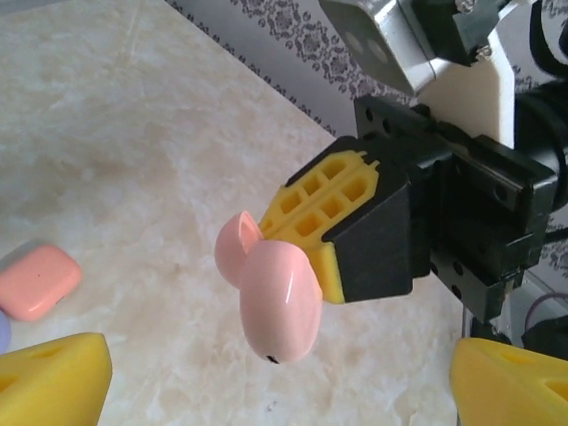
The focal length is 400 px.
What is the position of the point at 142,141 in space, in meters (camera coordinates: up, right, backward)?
(0.082, -0.162, -0.448)

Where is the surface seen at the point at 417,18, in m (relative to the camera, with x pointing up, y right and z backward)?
(0.061, 0.042, -0.123)

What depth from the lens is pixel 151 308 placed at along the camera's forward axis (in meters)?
0.347

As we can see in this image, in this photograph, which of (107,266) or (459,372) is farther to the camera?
(107,266)

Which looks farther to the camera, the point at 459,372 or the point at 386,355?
the point at 386,355

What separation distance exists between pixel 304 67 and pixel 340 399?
529 millimetres

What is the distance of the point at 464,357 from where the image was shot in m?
0.086

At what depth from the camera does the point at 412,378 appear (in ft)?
1.496

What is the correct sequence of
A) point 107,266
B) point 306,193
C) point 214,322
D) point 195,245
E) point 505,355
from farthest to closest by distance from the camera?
point 195,245
point 214,322
point 107,266
point 306,193
point 505,355

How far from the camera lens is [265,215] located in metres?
0.177

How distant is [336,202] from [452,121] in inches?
2.42

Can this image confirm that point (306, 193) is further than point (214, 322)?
No

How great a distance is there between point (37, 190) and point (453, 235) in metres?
0.350

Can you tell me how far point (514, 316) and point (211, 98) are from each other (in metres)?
0.586

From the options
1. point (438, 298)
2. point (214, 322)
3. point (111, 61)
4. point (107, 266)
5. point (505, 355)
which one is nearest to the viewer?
point (505, 355)

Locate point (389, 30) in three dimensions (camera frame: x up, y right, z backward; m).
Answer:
(0.057, 0.033, -0.122)

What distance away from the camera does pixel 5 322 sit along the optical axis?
0.270 metres

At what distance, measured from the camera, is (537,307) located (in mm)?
695

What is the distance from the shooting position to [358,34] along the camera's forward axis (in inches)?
5.40

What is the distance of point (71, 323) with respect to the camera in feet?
1.009

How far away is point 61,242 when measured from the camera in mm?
339

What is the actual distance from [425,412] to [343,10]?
1.453ft

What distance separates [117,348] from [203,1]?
606 mm
